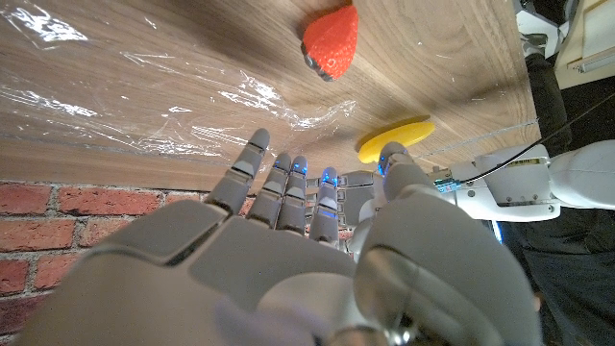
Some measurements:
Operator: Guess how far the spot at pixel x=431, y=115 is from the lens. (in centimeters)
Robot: approx. 35.1 centimeters
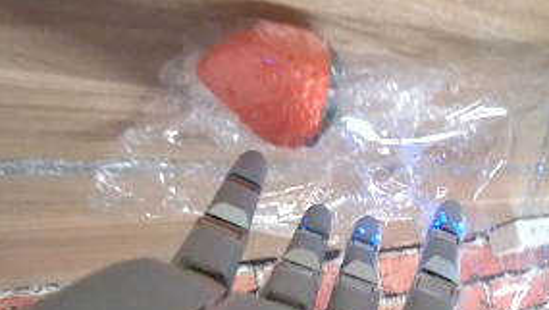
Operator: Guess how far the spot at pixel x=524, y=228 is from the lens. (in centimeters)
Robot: approx. 65.6 centimeters
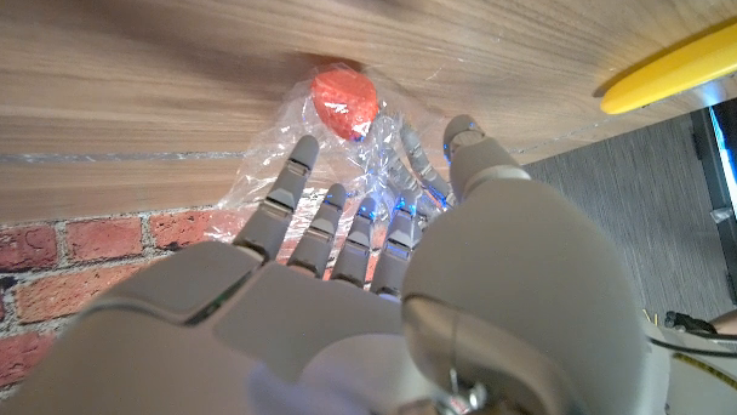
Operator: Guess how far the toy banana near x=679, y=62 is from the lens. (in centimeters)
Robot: approx. 24.9 centimeters
